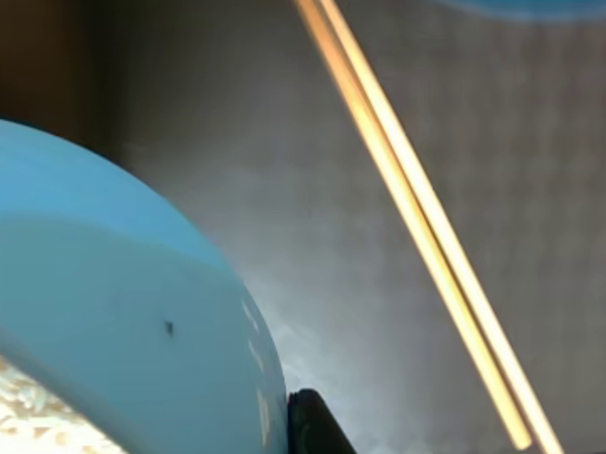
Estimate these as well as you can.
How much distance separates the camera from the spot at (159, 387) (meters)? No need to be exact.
0.06 m
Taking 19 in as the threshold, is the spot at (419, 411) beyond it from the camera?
no
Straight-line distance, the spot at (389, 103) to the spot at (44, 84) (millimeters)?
123 mm
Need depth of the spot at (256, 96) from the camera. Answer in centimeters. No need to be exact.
20 cm
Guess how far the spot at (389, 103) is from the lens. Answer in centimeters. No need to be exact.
21 cm
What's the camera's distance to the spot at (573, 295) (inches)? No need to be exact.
10 in
